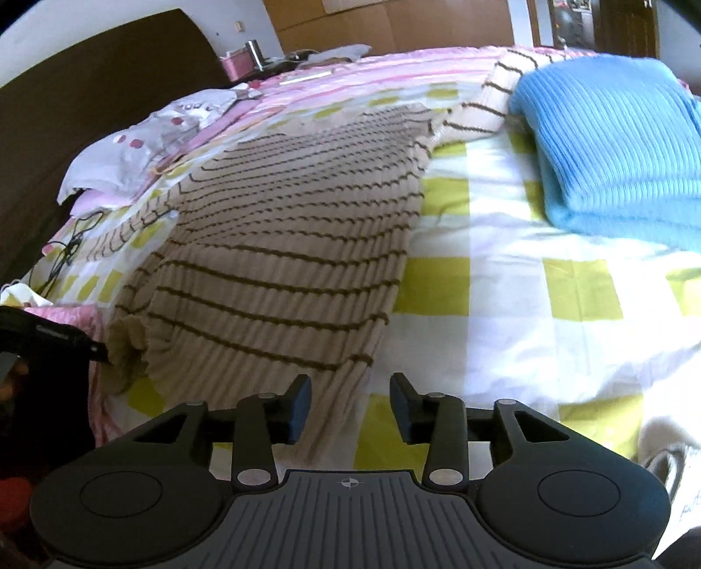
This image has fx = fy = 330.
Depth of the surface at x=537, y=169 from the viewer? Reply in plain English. I'd estimate 28.4 cm.
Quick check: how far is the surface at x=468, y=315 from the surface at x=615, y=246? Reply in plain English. It's about 14.8 cm.
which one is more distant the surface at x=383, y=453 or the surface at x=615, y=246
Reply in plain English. The surface at x=615, y=246.
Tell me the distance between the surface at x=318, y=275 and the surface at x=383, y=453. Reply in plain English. Best guess: 14.3 cm.
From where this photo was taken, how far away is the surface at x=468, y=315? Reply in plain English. Roughly 20.5 cm.
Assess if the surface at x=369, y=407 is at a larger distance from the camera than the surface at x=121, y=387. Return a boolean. False
